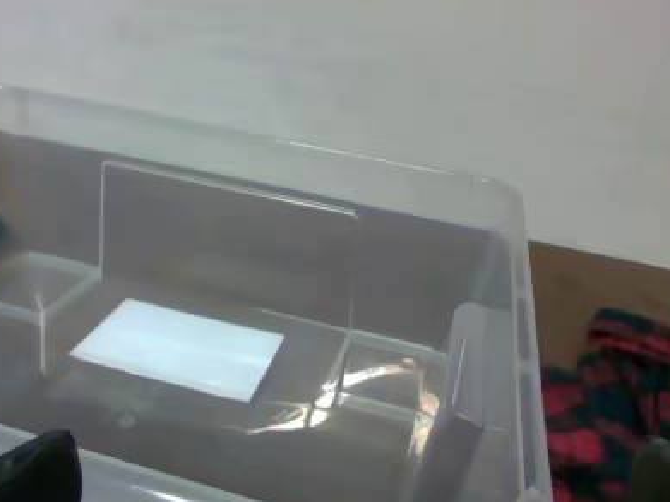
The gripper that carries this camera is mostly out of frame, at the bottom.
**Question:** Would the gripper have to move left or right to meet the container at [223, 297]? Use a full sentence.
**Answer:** Relative to my fingers, the container at [223, 297] is on my left.

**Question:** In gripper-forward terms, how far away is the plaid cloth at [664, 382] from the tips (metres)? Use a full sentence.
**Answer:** Depth-wise, along the approach, the plaid cloth at [664, 382] lies in front of the fingers by 0.213 m.

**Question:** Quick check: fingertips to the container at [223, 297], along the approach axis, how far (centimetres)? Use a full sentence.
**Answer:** To be level with the container at [223, 297], the gripper must still advance 29.3 cm.

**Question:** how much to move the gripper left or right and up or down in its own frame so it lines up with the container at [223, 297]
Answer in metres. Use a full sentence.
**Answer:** The alignment correction needed for the container at [223, 297] in the gripper's own frame is 0.097 m left and 0.113 m down.

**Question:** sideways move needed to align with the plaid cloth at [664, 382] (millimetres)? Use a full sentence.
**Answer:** To be in line with the plaid cloth at [664, 382], the fingertips should slide 190 mm right.

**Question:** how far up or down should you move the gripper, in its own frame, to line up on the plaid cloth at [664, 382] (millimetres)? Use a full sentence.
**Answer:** The up/down offset of the plaid cloth at [664, 382] from the tool axis, in gripper coordinates, is 131 mm down.

